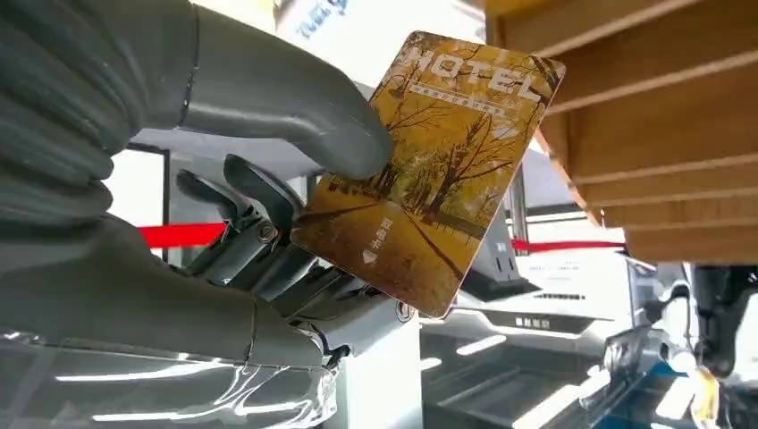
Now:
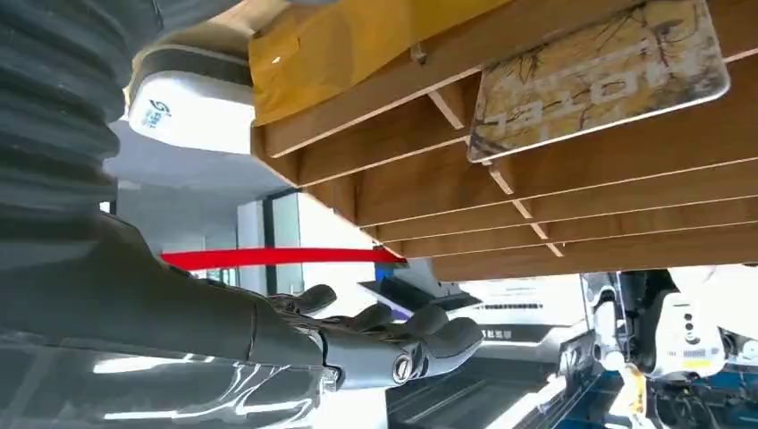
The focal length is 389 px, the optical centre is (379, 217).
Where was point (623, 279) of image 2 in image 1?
[699, 274]
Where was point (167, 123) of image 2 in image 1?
[329, 28]
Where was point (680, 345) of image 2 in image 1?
out of view
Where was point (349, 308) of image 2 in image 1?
hidden
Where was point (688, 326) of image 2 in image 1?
out of view
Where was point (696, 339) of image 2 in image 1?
out of view
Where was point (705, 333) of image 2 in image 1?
out of view
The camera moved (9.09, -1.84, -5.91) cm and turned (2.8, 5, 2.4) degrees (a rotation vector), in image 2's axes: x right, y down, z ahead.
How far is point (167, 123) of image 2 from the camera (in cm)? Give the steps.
Same point in image 1: (329, 28)
Lens distortion: small
Without the rotation = (329, 28) rotated by (-2.8, -5, -2.4) degrees = (288, 51)
Shift in x = 288 − 167 = 121 px
Pixels from centre = 288 − 379 = -91 px
Depth = (focal length × move right − pixels from centre × move ahead) ÷ shift = (389 × 9.09 − (-91) × (-5.91)) ÷ 121 = (3536.01 − 537.81) ÷ 121 = 2998.2 ÷ 121 = 24.8 cm
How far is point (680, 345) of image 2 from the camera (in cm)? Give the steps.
Same point in image 1: out of view, so can't triangulate
Depth by eye ≈ 163.5 cm
